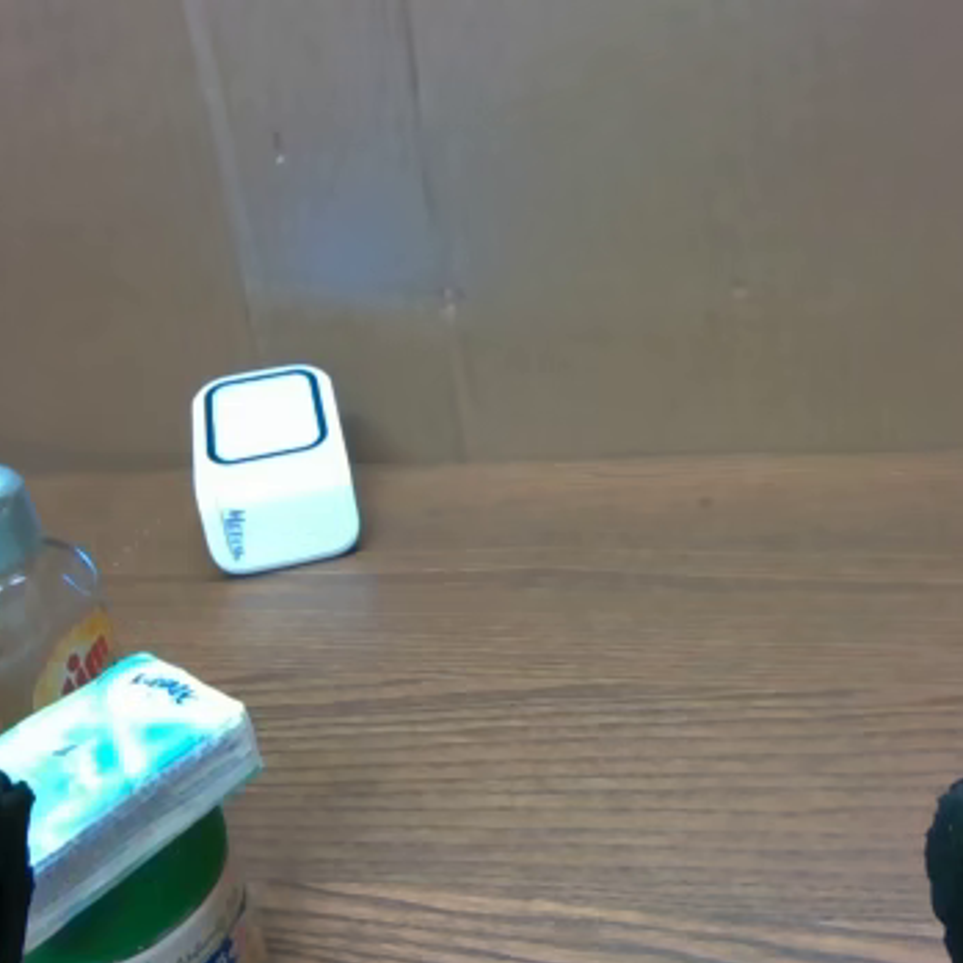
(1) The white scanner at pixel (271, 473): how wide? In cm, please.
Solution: About 8.8 cm.
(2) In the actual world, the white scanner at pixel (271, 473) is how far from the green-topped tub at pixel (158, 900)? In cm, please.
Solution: About 31.7 cm.
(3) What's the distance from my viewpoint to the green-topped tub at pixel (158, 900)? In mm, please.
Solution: About 230 mm.
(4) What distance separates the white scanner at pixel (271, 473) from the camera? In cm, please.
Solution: About 52.1 cm.
